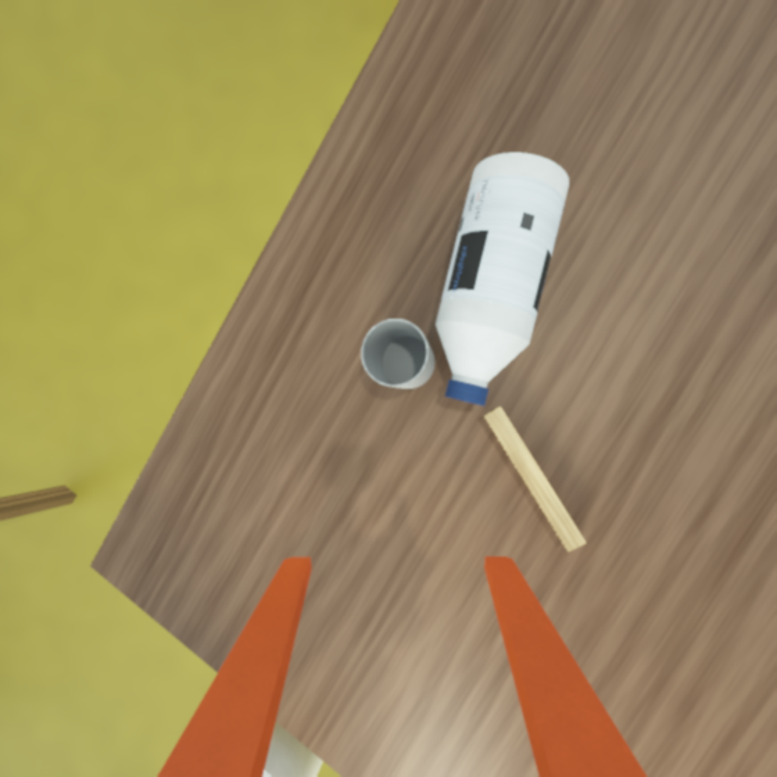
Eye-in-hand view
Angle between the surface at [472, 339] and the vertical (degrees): 56
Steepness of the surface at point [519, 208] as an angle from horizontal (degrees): 8
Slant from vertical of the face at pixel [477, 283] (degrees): 74
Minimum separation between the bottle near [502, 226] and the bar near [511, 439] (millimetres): 10
